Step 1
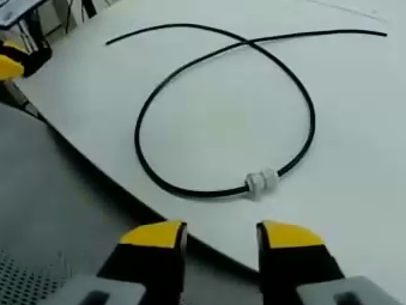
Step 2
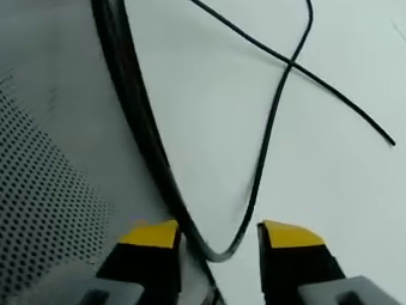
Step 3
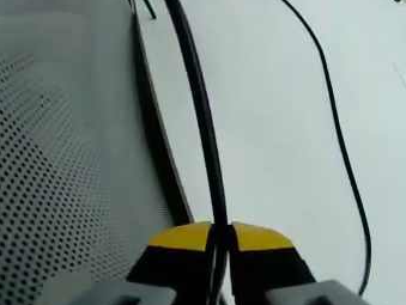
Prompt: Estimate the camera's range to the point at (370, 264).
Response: 27.9 centimeters

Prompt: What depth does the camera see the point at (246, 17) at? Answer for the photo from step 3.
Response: 38.1 centimeters

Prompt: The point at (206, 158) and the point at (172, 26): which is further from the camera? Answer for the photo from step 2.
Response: the point at (172, 26)

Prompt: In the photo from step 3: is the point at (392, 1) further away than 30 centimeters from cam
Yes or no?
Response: yes

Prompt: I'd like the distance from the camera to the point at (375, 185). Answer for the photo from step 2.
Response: 27.7 centimeters

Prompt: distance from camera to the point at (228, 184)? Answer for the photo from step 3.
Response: 27.8 centimeters

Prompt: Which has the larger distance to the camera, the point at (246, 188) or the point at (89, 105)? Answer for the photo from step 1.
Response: the point at (89, 105)

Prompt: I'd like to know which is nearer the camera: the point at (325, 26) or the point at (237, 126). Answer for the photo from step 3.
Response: the point at (237, 126)

